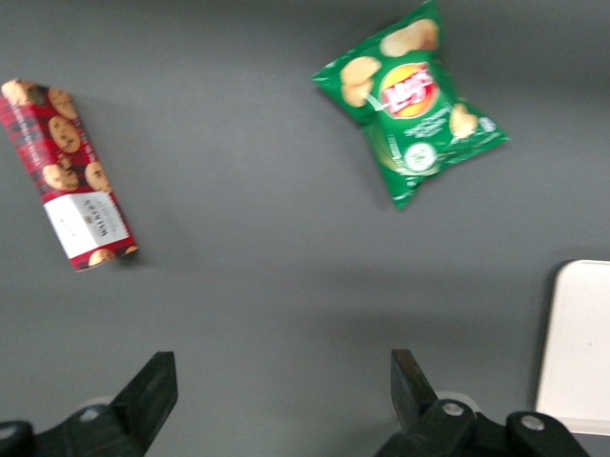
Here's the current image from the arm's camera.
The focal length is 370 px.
How much distance separates the camera from the surface at (212, 441)? No need to be exact. 23 inches
Say which is more distant from the camera: the surface at (180, 416) or the surface at (316, 13). The surface at (180, 416)
The surface at (270, 400) and the surface at (537, 106): distance? No need to be exact. 23 inches
Give me the depth of the surface at (49, 257). No need to be exact. 22 inches
Tell me the distance from the viewpoint to the surface at (537, 106). No need to be exact. 20 inches
Not the pixel distance, the real one: how far is the surface at (212, 441) from the surface at (316, 13)? No need to be exact. 26 inches
Tell me how far it is between the surface at (49, 257) and the surface at (423, 194). No need to be exact. 22 inches
